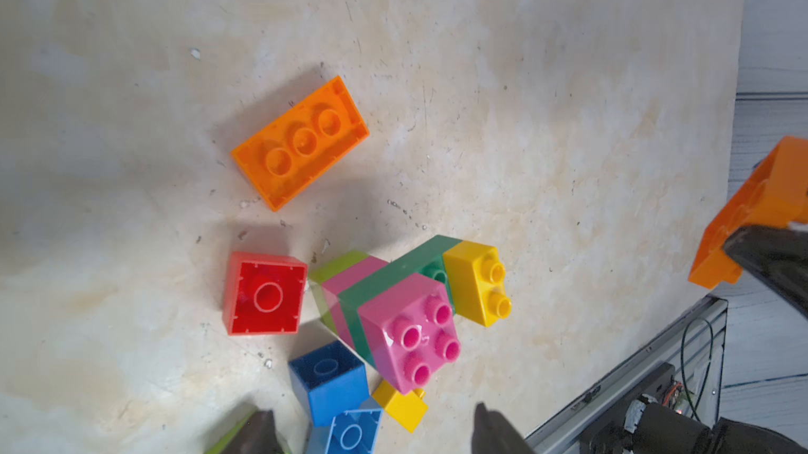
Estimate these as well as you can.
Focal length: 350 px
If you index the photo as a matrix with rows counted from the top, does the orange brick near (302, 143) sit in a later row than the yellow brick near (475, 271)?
no

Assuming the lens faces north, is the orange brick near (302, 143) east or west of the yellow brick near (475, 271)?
west

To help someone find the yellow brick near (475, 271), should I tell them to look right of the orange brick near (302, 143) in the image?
yes

